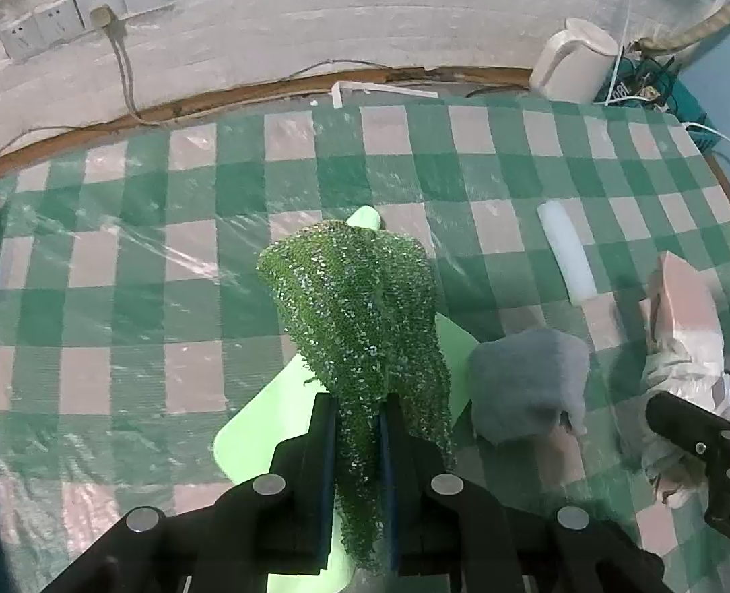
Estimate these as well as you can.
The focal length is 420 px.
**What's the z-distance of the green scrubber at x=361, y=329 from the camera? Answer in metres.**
The camera is 0.124 m from the green scrubber at x=361, y=329.

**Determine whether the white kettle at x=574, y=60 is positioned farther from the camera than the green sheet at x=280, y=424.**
yes

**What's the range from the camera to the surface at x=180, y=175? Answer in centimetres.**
Somewhere near 21.6 cm.

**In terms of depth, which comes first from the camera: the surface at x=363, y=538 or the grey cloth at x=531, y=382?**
The nearer one is the surface at x=363, y=538.

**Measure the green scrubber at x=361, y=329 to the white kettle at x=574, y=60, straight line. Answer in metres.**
Approximately 0.783 m.

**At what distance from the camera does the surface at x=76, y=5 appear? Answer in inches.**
Roughly 17.0 in from the viewpoint.

